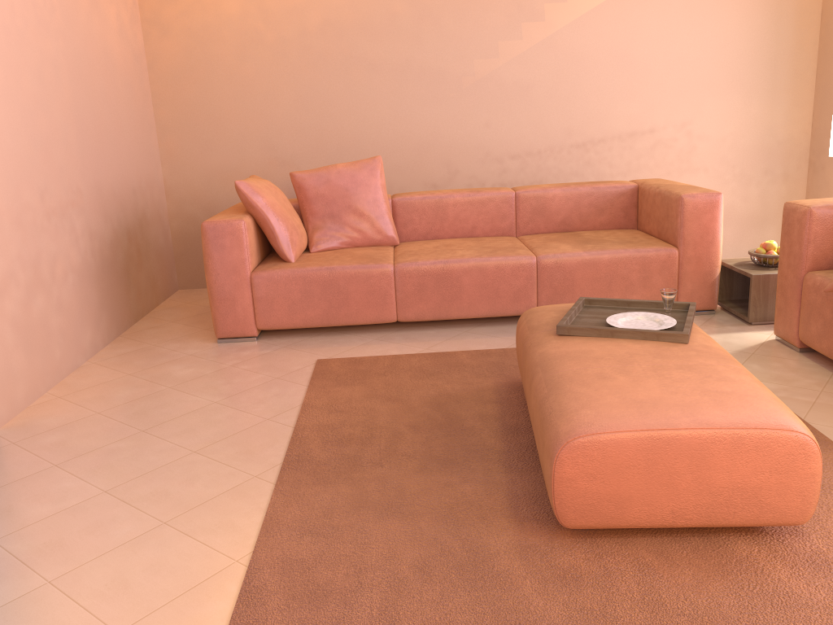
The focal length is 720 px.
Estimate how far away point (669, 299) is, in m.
2.659
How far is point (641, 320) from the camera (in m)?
2.562
